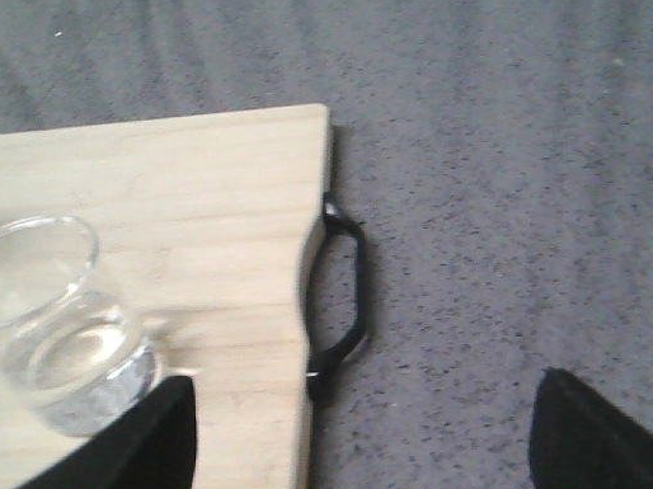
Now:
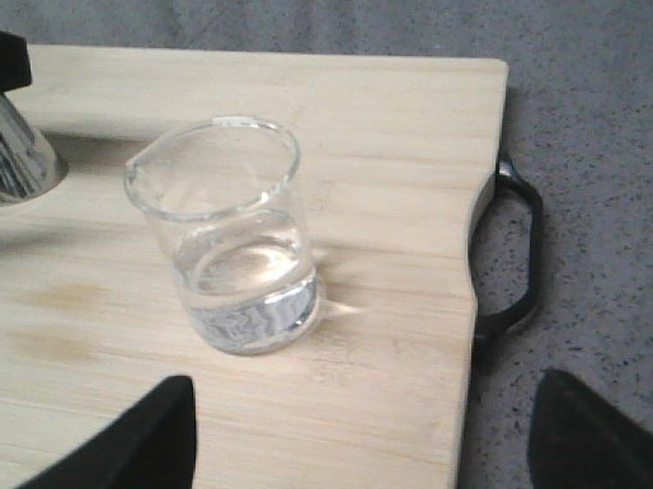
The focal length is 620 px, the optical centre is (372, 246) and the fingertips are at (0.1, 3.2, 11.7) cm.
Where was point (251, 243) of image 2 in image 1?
[82, 327]
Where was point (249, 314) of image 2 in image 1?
[94, 394]
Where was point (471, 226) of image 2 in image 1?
[303, 269]
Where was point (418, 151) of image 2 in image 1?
[249, 205]
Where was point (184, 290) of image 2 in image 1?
[23, 386]
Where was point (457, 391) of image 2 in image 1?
[293, 431]
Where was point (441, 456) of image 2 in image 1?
out of view
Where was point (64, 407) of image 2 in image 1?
out of view
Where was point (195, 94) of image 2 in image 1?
[27, 177]
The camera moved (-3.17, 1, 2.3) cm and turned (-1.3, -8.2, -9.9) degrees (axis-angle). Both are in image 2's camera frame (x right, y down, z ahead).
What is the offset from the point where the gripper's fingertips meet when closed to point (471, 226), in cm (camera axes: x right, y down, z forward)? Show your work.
Match in image 1: (303, 269)
Lens distortion: small
Without the rotation = (303, 269) rotated by (1.3, 8.2, 9.9) degrees = (390, 250)
Parallax in x = 390 - 471 = -81 px
Pixels from centre = 390 - 372 = 18 px
Depth = (focal length * move right - pixels from centre * move ahead) / parallax = (620 * (-3.17) - 18 * 2.3) / (-81) = (-1965.4 - 41.4) / (-81) = -2006.8 / (-81) = 24.8 cm
Right of the camera = (x - centre x) * depth / focal length = (471 - 372) * 24.8 / 620 = 4.0 cm
Down from the camera = (y - centre y) * depth / focal length = (226 - 246) * 24.8 / 620 = -0.8 cm
From the fingertips = (right, down, depth) - fingertips = (4.0, -0.8, 24.8) - (0.1, 3.2, 11.7) = (3.9, -4.0, 13.1) cm
Is that point where the fingertips would close? no
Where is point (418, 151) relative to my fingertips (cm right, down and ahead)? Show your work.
Match in image 1: (249, 205)
Lens distortion: small
Without the rotation = (249, 205) rotated by (1.3, 8.2, 9.9) degrees = (349, 179)
Parallax in x = 349 - 418 = -69 px
Pixels from centre = 349 - 372 = -23 px
Depth = (focal length * move right - pixels from centre * move ahead) / parallax = (620 * (-3.17) - (-23) * 2.3) / (-69) = (-1965.4 - (-52.9)) / (-69) = -1912.5 / (-69) = 27.7 cm
Right of the camera = (x - centre x) * depth / focal length = (418 - 372) * 27.7 / 620 = 2.1 cm
Down from the camera = (y - centre y) * depth / focal length = (151 - 246) * 27.7 / 620 = -4.2 cm
From the fingertips = (right, down, depth) - fingertips = (2.1, -4.2, 27.7) - (0.1, 3.2, 11.7) = (2.0, -7.4, 16.0) cm
Is that point where the fingertips would close? no
